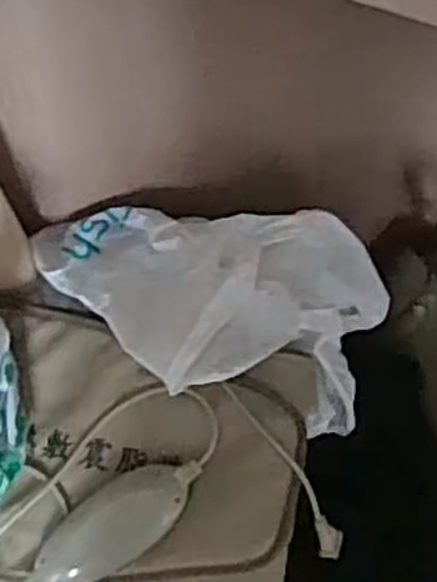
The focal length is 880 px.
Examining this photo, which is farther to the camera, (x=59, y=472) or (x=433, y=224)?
(x=433, y=224)

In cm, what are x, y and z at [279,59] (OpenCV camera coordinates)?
(5.8, -22.2, 83.7)

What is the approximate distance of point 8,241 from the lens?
87.7 cm

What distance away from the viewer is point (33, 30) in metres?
0.77

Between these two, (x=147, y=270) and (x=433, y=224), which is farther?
(x=433, y=224)

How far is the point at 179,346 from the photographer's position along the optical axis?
2.515 feet

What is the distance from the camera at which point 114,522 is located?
81.7 cm

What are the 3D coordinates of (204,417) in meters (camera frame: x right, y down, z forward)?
(-0.014, 0.116, 0.815)

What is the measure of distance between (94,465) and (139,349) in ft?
0.41

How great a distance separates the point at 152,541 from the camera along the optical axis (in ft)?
2.67

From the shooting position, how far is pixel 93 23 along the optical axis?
784 millimetres

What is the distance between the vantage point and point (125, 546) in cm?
81.3

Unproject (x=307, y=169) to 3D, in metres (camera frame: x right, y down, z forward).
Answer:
(0.093, -0.127, 0.915)

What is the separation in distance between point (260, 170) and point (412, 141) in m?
0.16

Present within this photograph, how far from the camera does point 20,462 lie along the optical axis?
2.659 feet

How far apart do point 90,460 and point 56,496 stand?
45mm

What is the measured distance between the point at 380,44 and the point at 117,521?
0.51 m

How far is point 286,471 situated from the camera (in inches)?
31.60

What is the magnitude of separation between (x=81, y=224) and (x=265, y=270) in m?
0.22

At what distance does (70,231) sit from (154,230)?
0.10 meters

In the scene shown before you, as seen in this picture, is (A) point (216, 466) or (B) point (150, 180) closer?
(A) point (216, 466)
